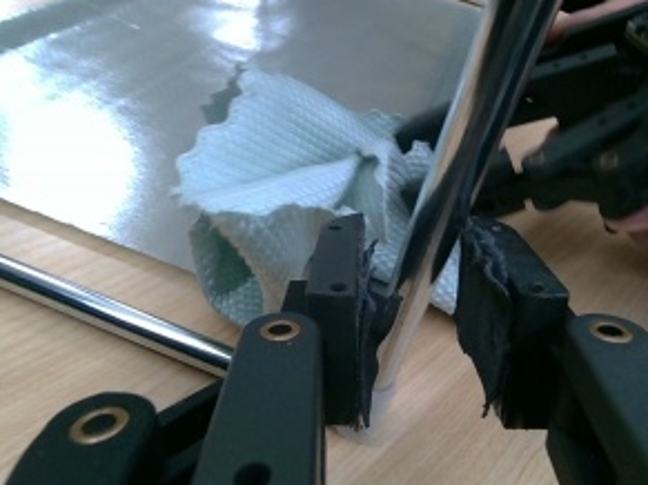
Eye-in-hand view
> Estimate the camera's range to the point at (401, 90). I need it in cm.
Close to 31.9 centimetres.
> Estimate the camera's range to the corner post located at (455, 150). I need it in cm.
Close to 7.9 centimetres.
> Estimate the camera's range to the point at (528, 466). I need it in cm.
Close to 14.6 centimetres.
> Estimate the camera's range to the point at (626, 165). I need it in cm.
Close to 13.4 centimetres.
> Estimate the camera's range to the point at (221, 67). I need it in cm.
Close to 30.4 centimetres.
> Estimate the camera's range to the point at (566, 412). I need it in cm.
Close to 6.7 centimetres.
